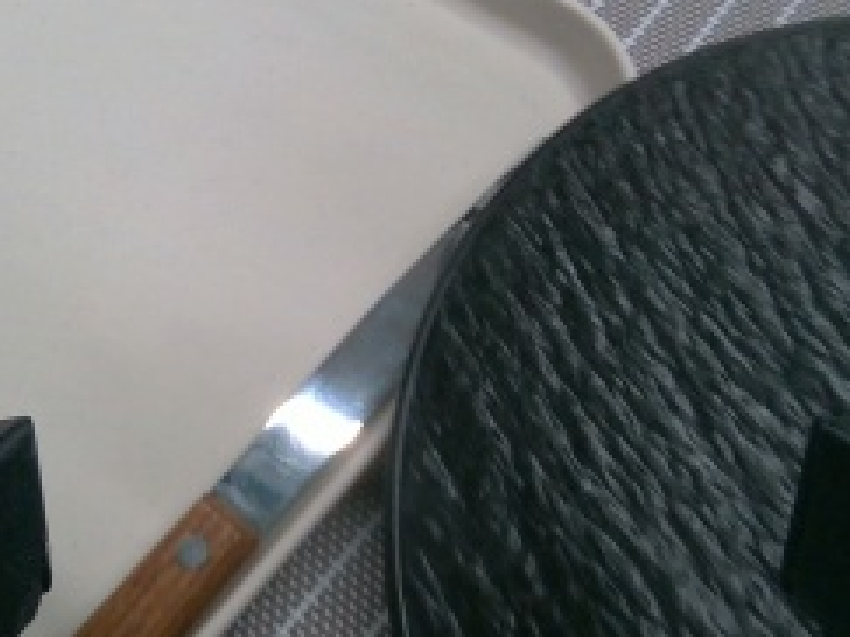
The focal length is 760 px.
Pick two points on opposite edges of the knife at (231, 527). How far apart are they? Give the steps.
True span ≈ 1.4 cm
Opposite edges: (200, 499), (257, 551)
Span in the image = sqrt((257 - 200)^2 + (551 - 499)^2) = 77 px
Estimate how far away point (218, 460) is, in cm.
15.3
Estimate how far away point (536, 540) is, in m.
0.128
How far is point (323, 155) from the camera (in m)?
0.177
